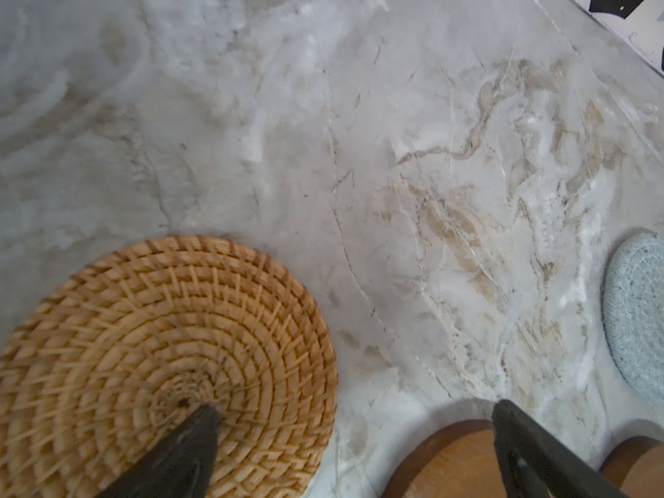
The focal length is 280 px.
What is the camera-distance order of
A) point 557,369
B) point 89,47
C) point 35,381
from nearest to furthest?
point 35,381, point 89,47, point 557,369

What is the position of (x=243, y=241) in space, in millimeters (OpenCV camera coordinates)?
(-35, -2, 115)

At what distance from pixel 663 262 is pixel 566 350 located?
11.0cm

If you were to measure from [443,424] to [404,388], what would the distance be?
27mm

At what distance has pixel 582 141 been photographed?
0.181 m

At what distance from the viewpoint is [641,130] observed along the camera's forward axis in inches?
7.92

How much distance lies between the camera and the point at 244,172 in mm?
120

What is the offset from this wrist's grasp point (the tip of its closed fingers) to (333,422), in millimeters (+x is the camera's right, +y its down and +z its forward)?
(-6, 10, 18)

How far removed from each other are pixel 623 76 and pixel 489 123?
150 mm

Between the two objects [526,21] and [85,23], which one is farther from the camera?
[526,21]

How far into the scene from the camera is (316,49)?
0.449 ft

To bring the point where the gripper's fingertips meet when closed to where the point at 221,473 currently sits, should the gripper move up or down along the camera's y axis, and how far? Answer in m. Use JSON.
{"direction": "down", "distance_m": 0.018}

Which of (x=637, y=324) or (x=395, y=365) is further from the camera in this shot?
(x=637, y=324)

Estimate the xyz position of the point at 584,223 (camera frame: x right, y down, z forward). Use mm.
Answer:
(166, -16, 171)

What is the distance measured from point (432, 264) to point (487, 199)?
2.06 inches

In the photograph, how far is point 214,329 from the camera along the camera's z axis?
0.340 ft

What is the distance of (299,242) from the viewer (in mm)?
121

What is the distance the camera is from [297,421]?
0.106 m

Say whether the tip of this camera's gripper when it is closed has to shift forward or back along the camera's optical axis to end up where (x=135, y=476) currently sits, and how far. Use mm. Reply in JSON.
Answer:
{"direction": "back", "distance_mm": 24}

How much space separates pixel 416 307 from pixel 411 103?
99mm

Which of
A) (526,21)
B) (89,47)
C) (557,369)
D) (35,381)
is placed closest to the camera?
(35,381)

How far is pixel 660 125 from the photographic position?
0.209 metres

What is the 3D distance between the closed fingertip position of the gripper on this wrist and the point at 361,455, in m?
0.035

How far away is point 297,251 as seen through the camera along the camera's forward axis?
0.120 meters

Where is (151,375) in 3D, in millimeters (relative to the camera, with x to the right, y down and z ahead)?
(-60, 40, 97)

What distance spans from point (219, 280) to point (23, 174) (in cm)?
6.9

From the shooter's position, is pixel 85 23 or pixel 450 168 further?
pixel 450 168
